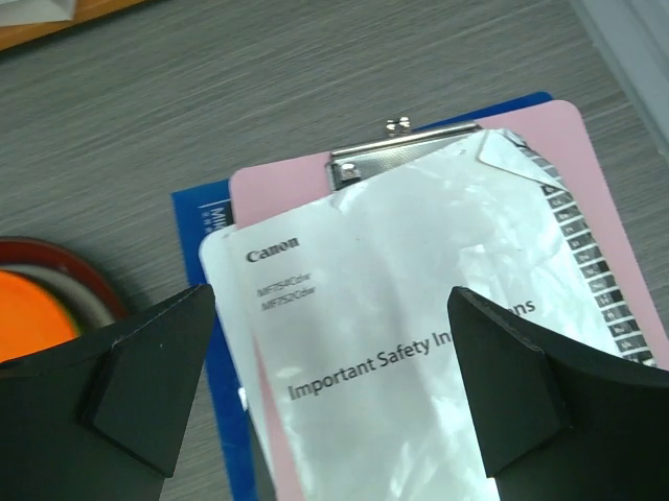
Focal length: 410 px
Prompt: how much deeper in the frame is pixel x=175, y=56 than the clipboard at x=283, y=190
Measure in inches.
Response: 1.8 inches

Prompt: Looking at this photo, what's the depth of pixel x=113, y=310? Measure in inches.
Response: 9.1 inches

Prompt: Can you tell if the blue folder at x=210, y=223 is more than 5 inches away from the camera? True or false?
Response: True

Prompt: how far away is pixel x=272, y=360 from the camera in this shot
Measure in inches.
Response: 8.4 inches

